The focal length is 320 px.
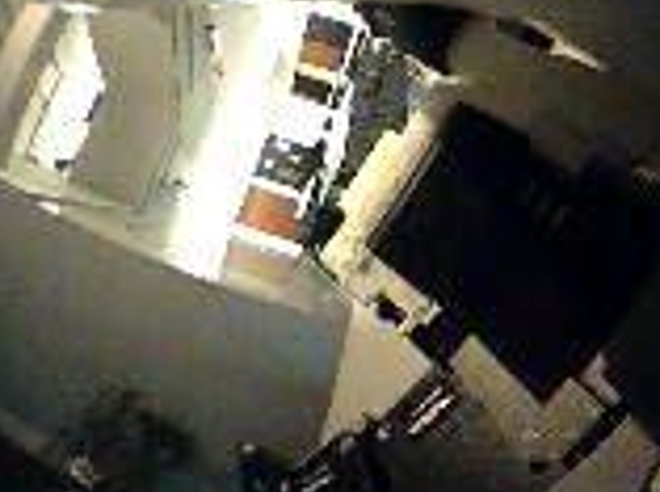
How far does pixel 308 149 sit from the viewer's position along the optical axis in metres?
5.604

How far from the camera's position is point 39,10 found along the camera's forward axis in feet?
5.164

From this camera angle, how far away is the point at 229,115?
497.0 cm

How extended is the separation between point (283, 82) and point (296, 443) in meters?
5.481

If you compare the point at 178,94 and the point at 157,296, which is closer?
the point at 157,296

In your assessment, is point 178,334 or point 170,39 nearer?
point 178,334

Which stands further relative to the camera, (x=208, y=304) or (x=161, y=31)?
(x=161, y=31)

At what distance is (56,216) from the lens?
1.746m

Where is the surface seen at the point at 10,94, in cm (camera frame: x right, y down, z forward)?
(-269.1, -110.3, 162.2)

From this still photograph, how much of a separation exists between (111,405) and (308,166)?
4790mm

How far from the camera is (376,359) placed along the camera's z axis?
34.84 inches

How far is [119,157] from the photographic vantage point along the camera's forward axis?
3.333 meters

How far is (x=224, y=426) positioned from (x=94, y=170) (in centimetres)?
333.6

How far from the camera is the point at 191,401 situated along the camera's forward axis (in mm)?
1984

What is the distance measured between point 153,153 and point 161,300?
2383 mm

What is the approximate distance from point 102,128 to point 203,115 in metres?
1.598

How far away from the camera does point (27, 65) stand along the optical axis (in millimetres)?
1653

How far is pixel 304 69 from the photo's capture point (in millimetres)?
5355

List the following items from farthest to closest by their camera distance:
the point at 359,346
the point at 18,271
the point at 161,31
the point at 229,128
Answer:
the point at 229,128 → the point at 161,31 → the point at 18,271 → the point at 359,346

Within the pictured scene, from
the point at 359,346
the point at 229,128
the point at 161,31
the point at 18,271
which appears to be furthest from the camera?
the point at 229,128

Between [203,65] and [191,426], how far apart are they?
431.8 centimetres

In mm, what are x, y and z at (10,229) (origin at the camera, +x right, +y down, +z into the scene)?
(-2320, 35, 1646)

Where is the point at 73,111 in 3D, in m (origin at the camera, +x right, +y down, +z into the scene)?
(-3.849, -1.828, 3.503)
